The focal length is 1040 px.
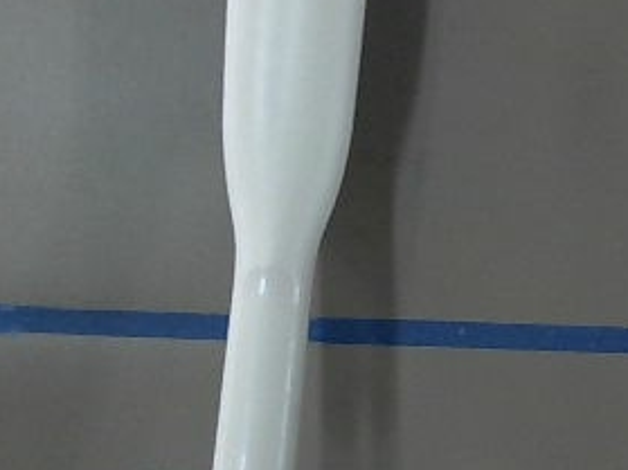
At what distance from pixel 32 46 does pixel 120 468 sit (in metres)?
0.175

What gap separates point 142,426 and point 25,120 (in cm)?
13.2

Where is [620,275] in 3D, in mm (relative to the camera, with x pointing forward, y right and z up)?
(408, 121, -17)

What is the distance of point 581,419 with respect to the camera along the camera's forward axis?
0.428 m

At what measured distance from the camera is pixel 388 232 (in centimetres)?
40.9

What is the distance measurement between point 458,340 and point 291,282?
0.093 meters

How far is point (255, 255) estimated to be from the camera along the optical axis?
1.172 feet

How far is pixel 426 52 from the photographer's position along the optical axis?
0.386 metres

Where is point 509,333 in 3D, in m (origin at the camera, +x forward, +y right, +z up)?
(0.419, 0.078, -0.040)

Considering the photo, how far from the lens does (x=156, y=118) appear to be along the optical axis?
40.2 centimetres

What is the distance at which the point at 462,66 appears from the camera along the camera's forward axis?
1.269 ft

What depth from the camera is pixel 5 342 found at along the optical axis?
0.434m

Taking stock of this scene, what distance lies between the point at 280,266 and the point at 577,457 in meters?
0.163

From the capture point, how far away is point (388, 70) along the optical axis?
0.390m

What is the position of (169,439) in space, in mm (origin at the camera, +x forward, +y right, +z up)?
(442, -57, -82)

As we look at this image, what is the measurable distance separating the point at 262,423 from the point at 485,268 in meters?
0.109

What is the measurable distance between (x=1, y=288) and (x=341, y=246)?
134 mm

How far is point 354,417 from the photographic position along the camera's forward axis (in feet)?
1.423
